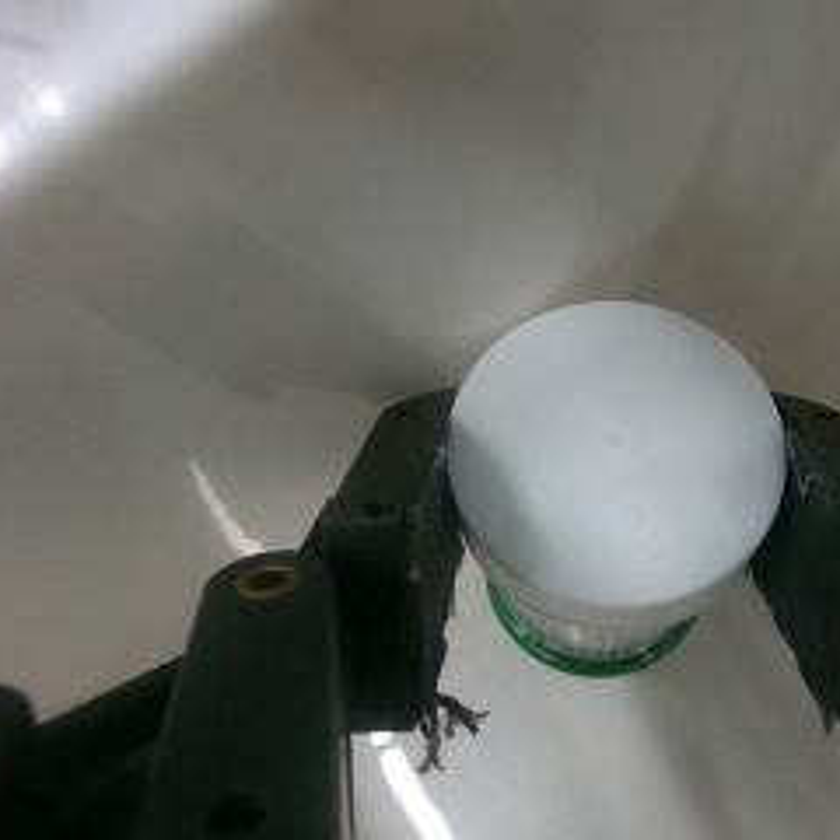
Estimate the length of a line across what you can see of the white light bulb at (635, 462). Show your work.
Real span ~ 4.0 cm
Endpoints: (473, 547), (768, 394)
Span in pixels = sqrt((768 - 473)**2 + (547 - 394)**2) = 332 px
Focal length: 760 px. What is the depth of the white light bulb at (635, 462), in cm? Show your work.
Depth = focal length * real span / span in pixels = 760 * 4.0 / 332 = 9.2 cm
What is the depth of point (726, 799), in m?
0.132
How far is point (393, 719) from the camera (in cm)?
7.7
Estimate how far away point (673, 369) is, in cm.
9.2
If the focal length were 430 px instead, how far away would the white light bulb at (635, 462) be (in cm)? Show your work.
Depth = focal length * real span / span in pixels = 430 * 4.0 / 332 = 5.2 cm
